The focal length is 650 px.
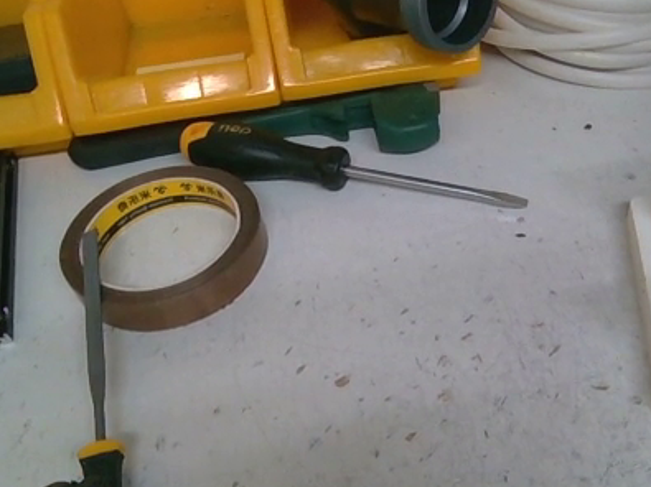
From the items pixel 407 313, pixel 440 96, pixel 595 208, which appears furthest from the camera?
pixel 440 96

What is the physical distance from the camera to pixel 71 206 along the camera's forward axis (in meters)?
0.389

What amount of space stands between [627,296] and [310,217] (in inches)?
6.64

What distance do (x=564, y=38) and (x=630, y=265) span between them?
0.539ft

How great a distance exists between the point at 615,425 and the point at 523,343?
0.054 m

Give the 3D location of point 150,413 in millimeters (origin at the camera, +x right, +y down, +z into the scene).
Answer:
(-75, 74, 283)

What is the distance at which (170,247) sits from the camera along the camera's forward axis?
0.353 metres

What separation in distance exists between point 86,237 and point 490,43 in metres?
0.274

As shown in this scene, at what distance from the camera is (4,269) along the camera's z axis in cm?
34.6

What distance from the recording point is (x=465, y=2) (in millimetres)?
365

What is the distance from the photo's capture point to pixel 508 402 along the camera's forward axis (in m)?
0.258

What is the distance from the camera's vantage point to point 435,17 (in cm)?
36.5

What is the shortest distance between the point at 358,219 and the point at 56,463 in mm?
182

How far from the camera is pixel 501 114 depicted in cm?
39.5

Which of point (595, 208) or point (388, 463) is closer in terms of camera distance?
point (388, 463)

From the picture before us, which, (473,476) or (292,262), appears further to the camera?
(292,262)

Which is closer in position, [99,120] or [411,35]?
[411,35]

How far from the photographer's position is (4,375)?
0.311 metres

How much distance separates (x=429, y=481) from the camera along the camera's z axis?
0.239 metres

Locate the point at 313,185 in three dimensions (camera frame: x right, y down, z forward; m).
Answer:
(-0.006, -0.033, 0.374)

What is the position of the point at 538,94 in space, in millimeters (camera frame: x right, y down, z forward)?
(136, -95, 405)

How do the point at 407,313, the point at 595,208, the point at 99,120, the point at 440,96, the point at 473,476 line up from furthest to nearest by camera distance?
the point at 440,96 > the point at 99,120 > the point at 595,208 > the point at 407,313 > the point at 473,476

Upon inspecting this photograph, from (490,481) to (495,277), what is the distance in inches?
4.13
